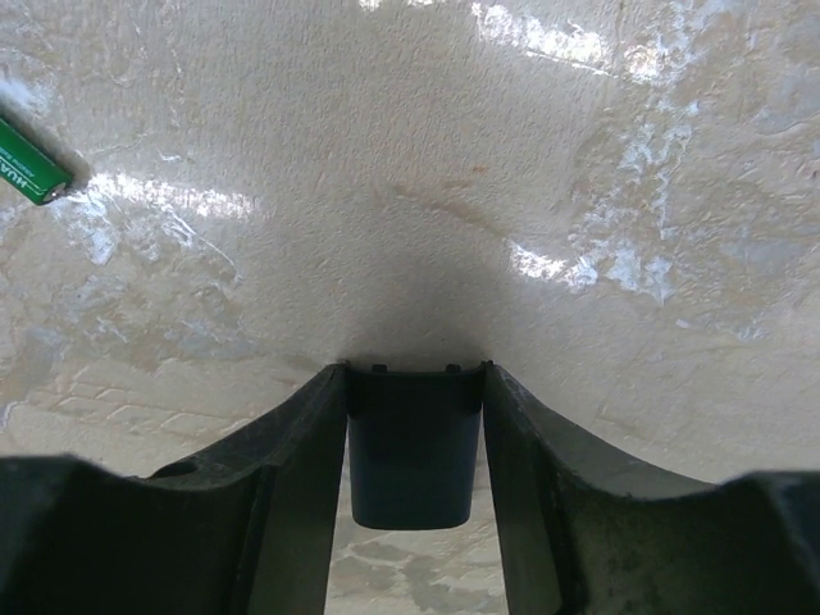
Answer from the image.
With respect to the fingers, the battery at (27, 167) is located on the left.
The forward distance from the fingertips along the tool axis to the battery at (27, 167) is 1.8 cm.
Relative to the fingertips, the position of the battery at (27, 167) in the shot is higher.
